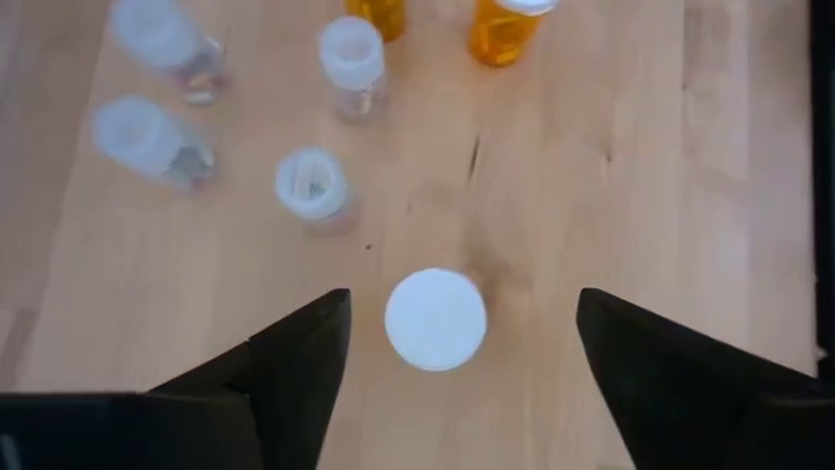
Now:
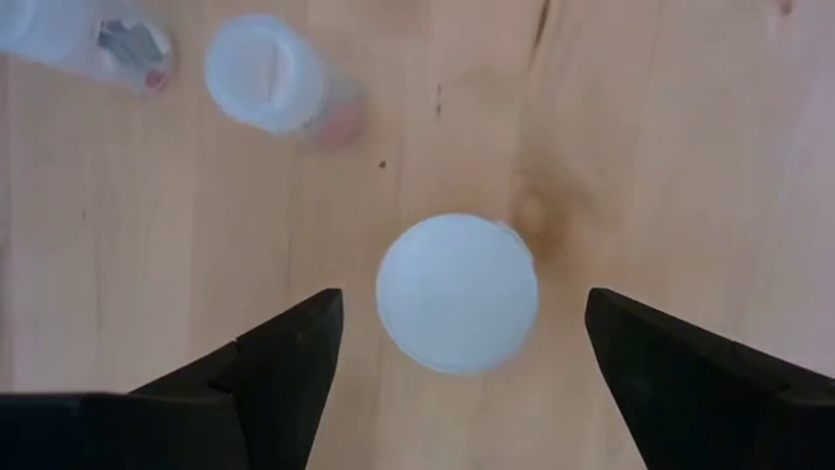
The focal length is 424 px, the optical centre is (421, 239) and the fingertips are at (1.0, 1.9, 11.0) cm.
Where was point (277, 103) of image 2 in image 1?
[317, 201]
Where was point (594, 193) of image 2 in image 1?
[513, 267]
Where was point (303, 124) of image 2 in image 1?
[328, 215]
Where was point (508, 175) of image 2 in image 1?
[456, 255]
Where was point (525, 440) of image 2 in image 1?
[473, 452]
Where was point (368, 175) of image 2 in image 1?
[358, 254]
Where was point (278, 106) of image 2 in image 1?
[318, 202]
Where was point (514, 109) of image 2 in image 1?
[458, 211]
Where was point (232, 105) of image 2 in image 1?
[291, 200]
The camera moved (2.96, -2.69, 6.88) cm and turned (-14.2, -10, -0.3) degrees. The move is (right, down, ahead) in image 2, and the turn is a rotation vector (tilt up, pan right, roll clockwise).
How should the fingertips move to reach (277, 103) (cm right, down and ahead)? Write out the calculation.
In image 1: (317, 201)
Lens distortion: small
Without the rotation = (317, 201) rotated by (14.2, 10, 0.3) degrees = (390, 92)
Disparity in x = 390 - 277 = 113 px
Pixels from centre = 390 - 421 = -31 px
Depth = (focal length × move right - pixels from centre × move ahead) / disparity = (424 × 2.96 - (-31) × 6.88) / 113 = (1255.04 - (-213.28)) / 113 = 1468.32 / 113 = 13.0 cm
Right of the camera = (x - centre x) × depth / focal length = (277 - 421) × 13.0 / 424 = -4.4 cm
Down from the camera = (y - centre y) × depth / focal length = (103 - 239) × 13.0 / 424 = -4.2 cm
From the fingertips = (right, down, depth) - fingertips = (-4.4, -4.2, 13.0) - (1.0, 1.9, 11.0) = (-5.4, -6.1, 2.0) cm
Between the fingers? no
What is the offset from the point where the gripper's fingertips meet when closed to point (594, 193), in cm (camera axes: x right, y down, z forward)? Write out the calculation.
In image 1: (513, 267)
Lens distortion: small
Without the rotation = (513, 267) rotated by (14.2, 10, 0.3) degrees = (597, 160)
Disparity in y = 160 - 193 = -33 px
Pixels from centre = 160 - 239 = -79 px
Depth = (focal length × move down - pixels from centre × move ahead) / disparity = (424 × (-2.69) - (-79) × 6.88) / (-33) = (-1140.56 - (-543.52)) / (-33) = -597.04 / (-33) = 18.1 cm
Right of the camera = (x - centre x) × depth / focal length = (594 - 421) × 18.1 / 424 = 7.4 cm
Down from the camera = (y - centre y) × depth / focal length = (193 - 239) × 18.1 / 424 = -2.0 cm
From the fingertips = (right, down, depth) - fingertips = (7.4, -2.0, 18.1) - (1.0, 1.9, 11.0) = (6.4, -3.9, 7.1) cm
Between the fingers? no
